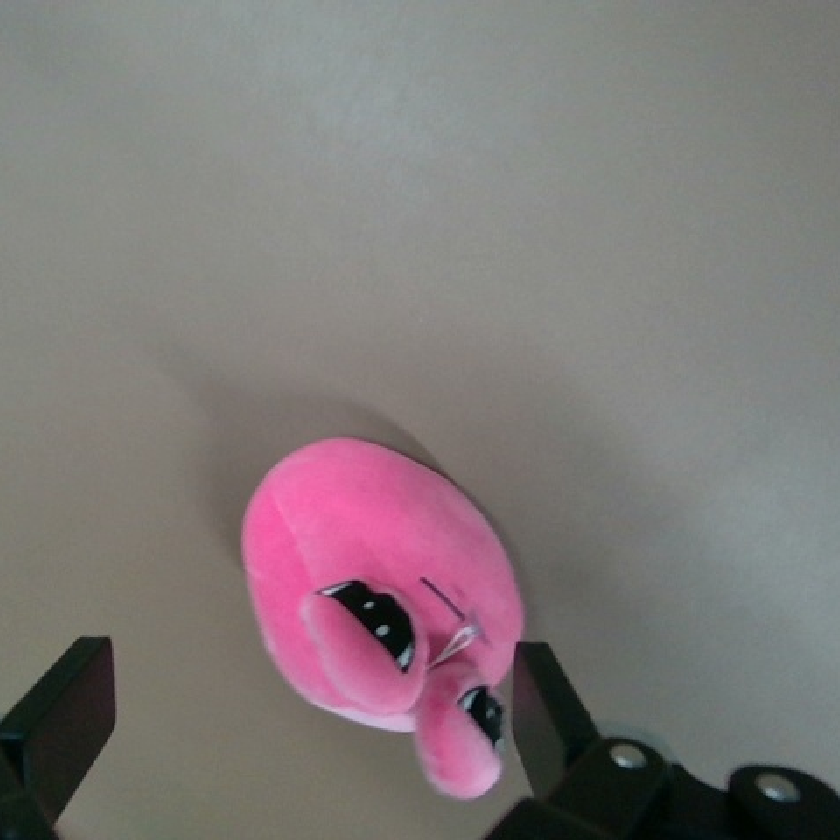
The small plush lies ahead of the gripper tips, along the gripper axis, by 16.7 centimeters.
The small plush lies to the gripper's right.
